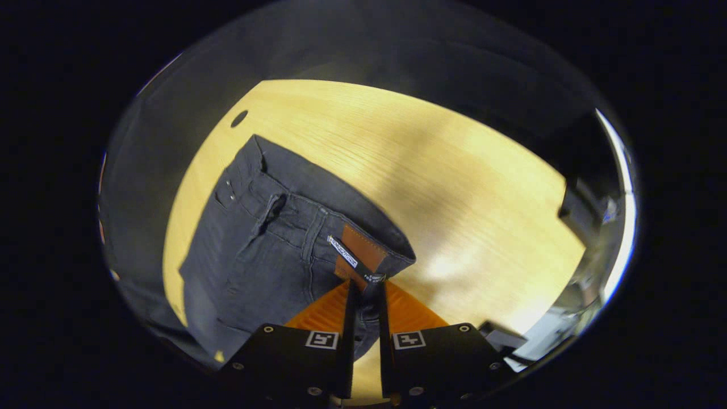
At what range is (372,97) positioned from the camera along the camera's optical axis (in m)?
0.21

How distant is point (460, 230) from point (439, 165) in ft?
0.24

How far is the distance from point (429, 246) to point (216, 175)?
0.37 m

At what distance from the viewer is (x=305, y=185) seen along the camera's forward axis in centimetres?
17.5

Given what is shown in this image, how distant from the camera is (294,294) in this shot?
0.14 metres

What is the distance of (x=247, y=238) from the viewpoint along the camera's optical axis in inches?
6.33

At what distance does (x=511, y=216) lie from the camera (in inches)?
5.34

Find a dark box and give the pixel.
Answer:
(576,211)

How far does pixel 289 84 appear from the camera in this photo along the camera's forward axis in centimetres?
27.5

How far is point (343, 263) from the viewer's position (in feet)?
0.44

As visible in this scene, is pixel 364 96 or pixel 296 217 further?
pixel 364 96

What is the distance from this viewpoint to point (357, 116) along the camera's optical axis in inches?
7.98

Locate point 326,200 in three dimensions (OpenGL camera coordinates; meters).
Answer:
(-0.035, 0.009, -0.164)

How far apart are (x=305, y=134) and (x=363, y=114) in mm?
82

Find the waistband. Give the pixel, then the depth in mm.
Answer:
(340, 211), 159 mm

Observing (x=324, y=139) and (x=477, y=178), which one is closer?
(x=477, y=178)

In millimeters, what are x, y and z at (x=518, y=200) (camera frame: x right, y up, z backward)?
(157, 10, -137)

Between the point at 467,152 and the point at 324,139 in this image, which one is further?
the point at 324,139

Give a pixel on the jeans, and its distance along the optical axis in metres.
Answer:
(250, 255), 0.157 metres

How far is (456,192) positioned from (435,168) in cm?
3.4
